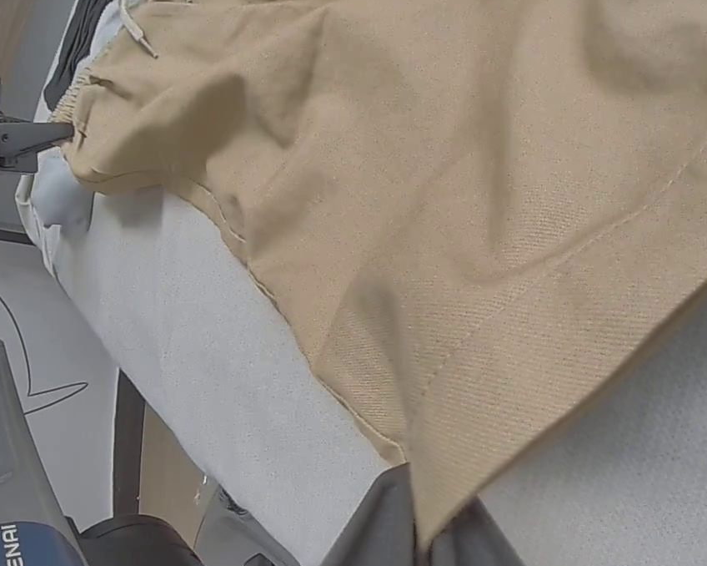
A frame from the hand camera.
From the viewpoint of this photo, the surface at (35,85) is 77 centimetres away.
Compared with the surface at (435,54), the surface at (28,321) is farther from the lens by 83 centimetres.
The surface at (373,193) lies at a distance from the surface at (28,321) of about 117 centimetres.
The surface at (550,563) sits 11 centimetres from the camera.
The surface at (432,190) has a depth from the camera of 13 centimetres.
